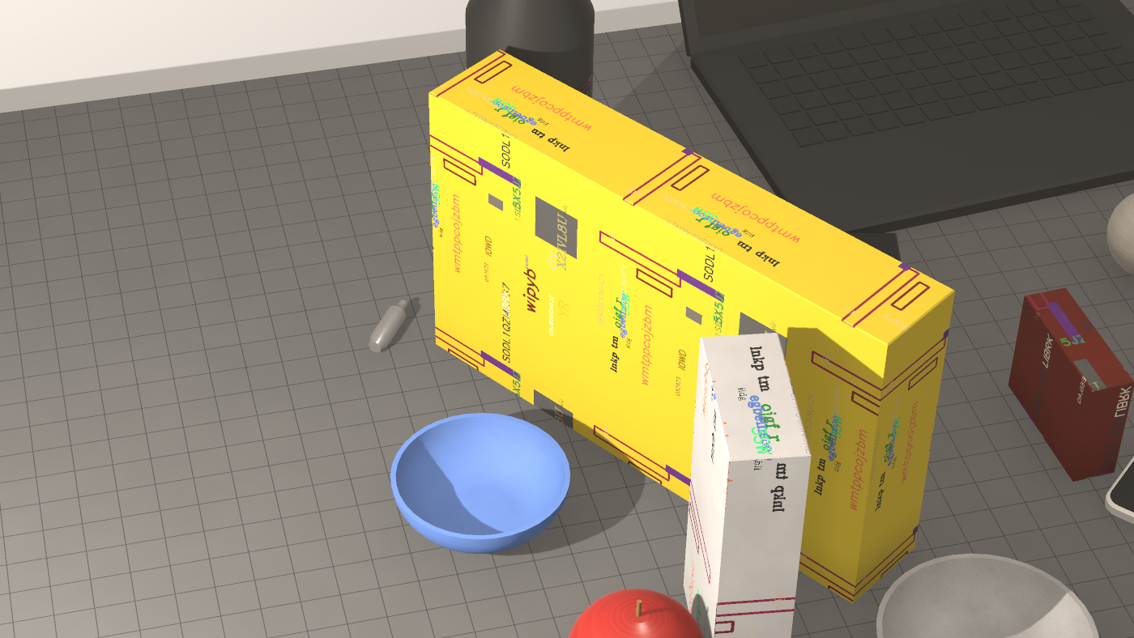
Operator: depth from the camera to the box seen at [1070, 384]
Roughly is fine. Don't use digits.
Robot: One hundred thirty-seven centimetres
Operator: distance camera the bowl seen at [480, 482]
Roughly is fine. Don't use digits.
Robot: One hundred thirty-eight centimetres
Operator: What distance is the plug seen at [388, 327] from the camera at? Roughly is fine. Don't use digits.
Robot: One hundred forty-seven centimetres
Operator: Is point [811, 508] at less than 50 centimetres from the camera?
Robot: No
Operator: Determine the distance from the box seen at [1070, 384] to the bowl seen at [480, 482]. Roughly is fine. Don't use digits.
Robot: Thirty-four centimetres
